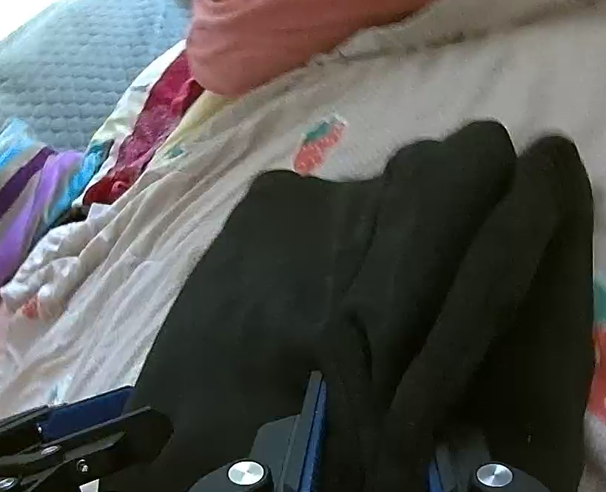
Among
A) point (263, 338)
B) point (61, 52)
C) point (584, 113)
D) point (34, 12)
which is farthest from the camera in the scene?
point (34, 12)

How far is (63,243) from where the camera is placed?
0.72 meters

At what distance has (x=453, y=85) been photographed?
30.9 cm

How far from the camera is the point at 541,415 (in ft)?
0.35

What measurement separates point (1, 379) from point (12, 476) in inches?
27.28

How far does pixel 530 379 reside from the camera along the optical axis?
109mm

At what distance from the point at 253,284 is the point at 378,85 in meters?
0.27

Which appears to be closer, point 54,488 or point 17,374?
point 54,488

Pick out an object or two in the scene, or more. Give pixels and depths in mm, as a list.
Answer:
- black garment (447, 262): 125 mm
- grey quilt (25, 84): 1144 mm

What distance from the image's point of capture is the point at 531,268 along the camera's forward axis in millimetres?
114

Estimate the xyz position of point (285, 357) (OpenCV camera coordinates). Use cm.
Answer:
(-0.6, 3.9, 15.6)

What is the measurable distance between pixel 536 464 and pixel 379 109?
0.31m

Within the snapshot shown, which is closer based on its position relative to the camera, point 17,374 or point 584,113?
point 584,113

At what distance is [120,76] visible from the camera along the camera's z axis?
138.4 centimetres

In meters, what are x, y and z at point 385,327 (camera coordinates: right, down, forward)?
(0.022, 0.022, 0.120)

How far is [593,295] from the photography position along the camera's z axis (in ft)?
0.45

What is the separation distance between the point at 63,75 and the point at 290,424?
1.50 m

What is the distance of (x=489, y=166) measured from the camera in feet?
0.46
